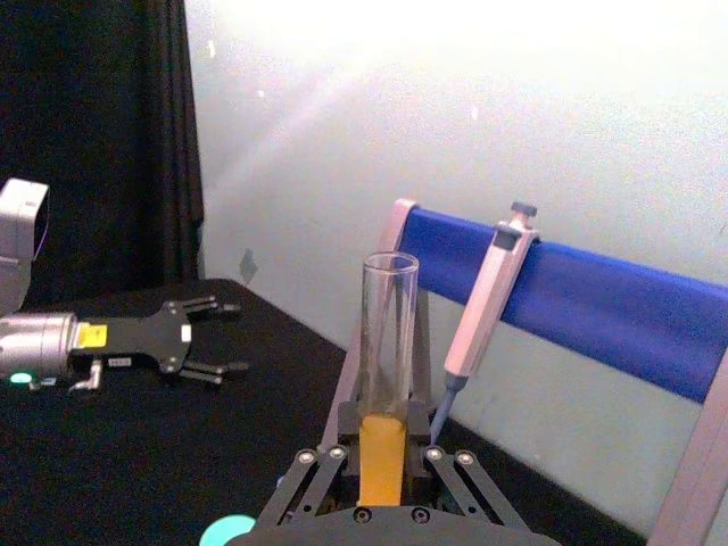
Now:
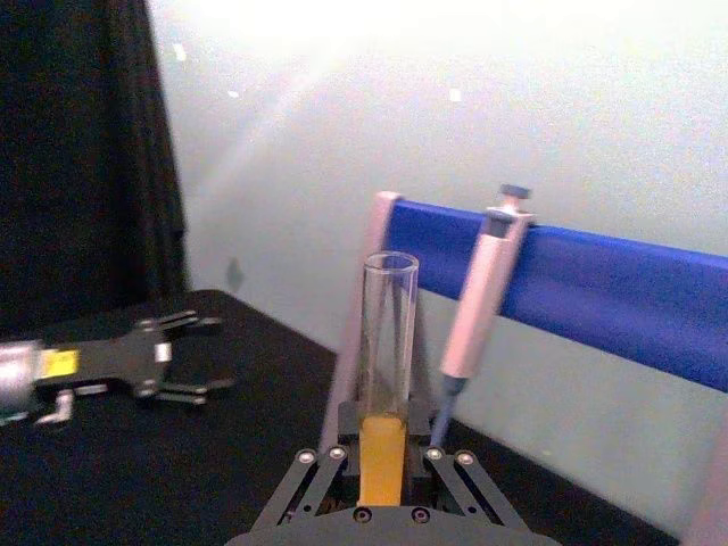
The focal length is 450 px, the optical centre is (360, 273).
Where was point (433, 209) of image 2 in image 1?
[447, 220]
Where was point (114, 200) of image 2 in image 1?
[138, 187]
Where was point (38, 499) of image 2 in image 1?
[67, 461]
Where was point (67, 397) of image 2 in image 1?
[99, 367]
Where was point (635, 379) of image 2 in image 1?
[623, 388]
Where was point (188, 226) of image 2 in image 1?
[206, 217]
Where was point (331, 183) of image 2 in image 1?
[350, 186]
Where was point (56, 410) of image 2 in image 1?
[90, 378]
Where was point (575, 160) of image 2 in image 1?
[580, 183]
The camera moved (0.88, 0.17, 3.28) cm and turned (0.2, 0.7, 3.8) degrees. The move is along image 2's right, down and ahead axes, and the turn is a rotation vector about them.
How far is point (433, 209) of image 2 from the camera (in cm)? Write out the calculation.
In image 1: (447, 220)
Lens distortion: small
Corrected for the turn = (447, 220) rotated by (-0.2, -0.7, -3.8) degrees = (438, 216)
Disparity in y = 216 − 209 = 7 px, too small to triangulate
Depth ≈ 36.8 cm
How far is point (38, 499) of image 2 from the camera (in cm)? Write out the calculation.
In image 1: (67, 461)
Lens distortion: small
Corrected for the turn = (67, 461) rotated by (-0.2, -0.7, -3.8) degrees = (72, 484)
Disparity in x = 72 − 38 = 34 px
Pixels from centre = 72 − 360 = -288 px
Depth = (focal length × move right − pixels from centre × move ahead) / disparity = (450 × 0.88 − (-288) × 3.28) / 34 = (396 − (-944.64)) / 34 = 1340.64 / 34 = 39.4 cm
